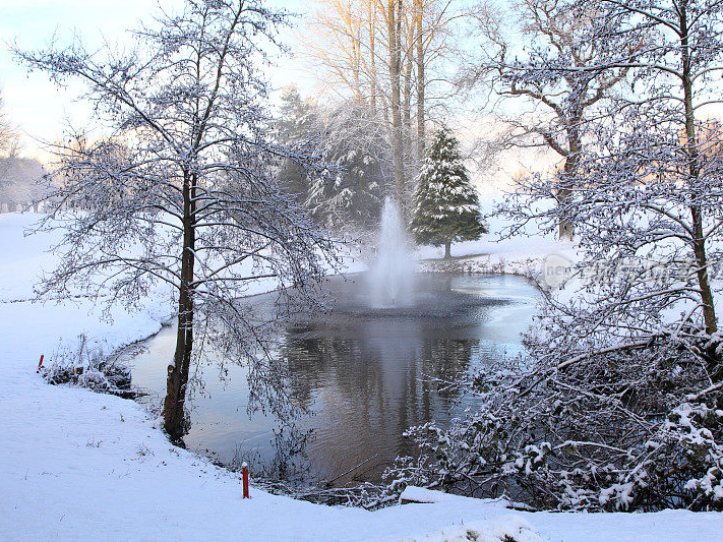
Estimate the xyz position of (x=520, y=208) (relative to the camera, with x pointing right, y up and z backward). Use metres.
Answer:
(1.65, 0.65, -5.62)

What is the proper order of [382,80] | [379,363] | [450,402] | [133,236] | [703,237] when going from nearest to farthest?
1. [703,237]
2. [133,236]
3. [450,402]
4. [379,363]
5. [382,80]

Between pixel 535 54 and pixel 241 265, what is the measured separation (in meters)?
26.0

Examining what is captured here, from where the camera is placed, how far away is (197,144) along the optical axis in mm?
7784

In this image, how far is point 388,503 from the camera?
6.24m

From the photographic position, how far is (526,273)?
2679 cm

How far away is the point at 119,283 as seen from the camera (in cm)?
813

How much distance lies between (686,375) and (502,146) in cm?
1881

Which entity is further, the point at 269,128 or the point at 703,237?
the point at 269,128

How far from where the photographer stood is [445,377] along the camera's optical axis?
9613mm

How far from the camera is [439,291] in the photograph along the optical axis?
75.0 feet

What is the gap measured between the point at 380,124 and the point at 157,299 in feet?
52.0

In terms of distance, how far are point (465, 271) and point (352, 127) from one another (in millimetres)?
10118

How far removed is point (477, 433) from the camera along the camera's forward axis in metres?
6.02

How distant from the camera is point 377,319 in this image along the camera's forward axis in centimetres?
1706

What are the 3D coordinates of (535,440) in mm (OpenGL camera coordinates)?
(2010, -1963, -6229)

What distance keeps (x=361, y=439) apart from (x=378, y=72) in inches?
973

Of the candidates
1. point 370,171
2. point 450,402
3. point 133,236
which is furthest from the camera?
point 370,171

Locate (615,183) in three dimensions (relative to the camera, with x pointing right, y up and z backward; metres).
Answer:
(2.40, 0.82, -5.08)

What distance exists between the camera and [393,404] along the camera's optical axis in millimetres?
9522

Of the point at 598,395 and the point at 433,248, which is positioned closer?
the point at 598,395

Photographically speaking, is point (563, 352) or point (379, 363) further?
point (379, 363)

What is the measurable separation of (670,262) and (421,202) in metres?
25.7
